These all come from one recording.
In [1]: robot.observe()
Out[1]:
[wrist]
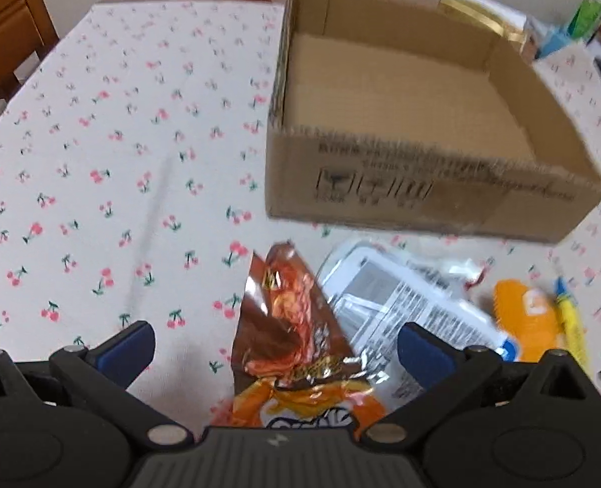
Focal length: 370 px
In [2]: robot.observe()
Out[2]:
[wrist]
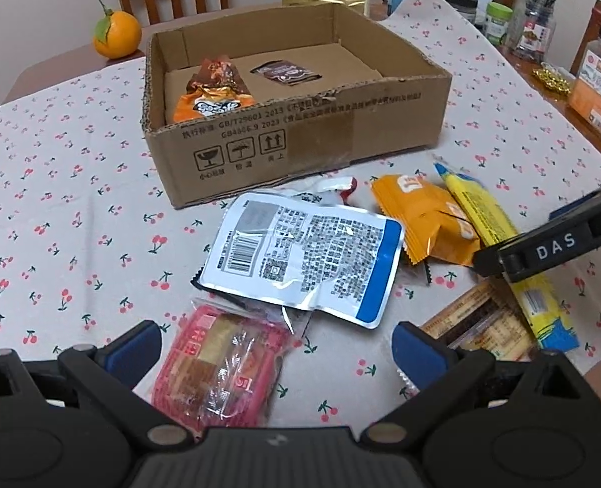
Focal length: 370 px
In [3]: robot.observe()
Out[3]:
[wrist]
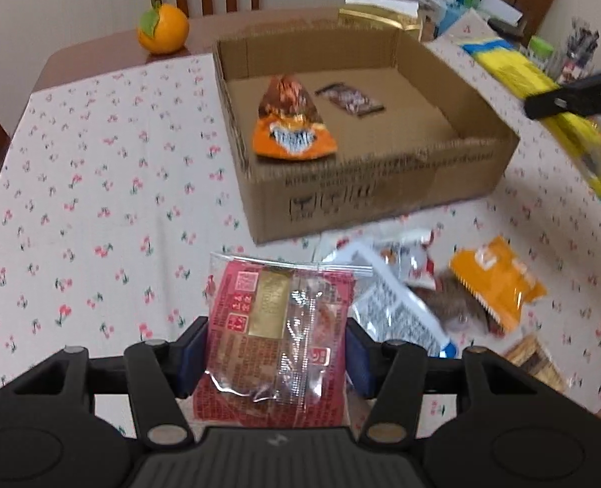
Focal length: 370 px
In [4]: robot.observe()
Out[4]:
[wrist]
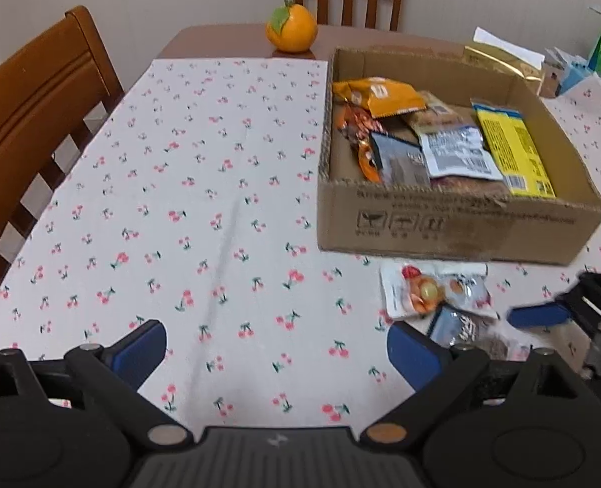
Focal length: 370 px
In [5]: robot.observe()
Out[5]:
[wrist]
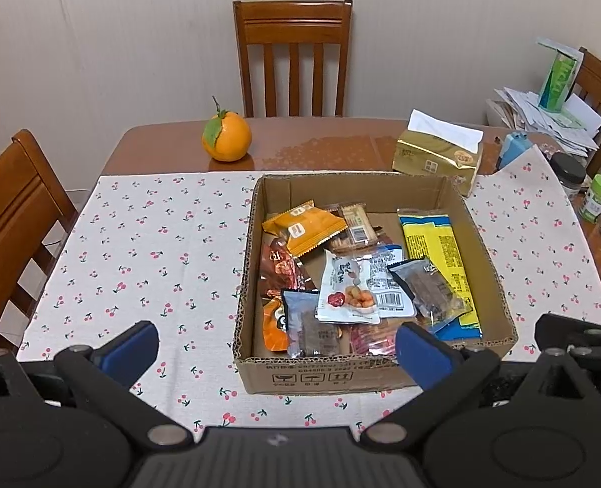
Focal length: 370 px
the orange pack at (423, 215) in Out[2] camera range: 221 mm.
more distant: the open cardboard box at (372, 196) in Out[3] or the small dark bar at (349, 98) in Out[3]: The small dark bar.
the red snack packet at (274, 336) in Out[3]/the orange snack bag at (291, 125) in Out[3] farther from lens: The orange snack bag.
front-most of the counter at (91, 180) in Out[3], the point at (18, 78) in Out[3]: The counter at (91, 180) in Out[3].
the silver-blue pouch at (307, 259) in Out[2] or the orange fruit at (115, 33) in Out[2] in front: The silver-blue pouch.
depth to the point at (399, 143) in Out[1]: 181 mm.
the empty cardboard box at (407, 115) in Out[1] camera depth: 298 mm.
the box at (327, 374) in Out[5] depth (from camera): 294 mm.
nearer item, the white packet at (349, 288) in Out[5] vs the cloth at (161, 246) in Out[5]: The white packet.
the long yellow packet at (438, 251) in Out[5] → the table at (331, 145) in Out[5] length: 294 mm.
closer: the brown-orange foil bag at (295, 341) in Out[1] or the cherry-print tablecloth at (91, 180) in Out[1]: The brown-orange foil bag.
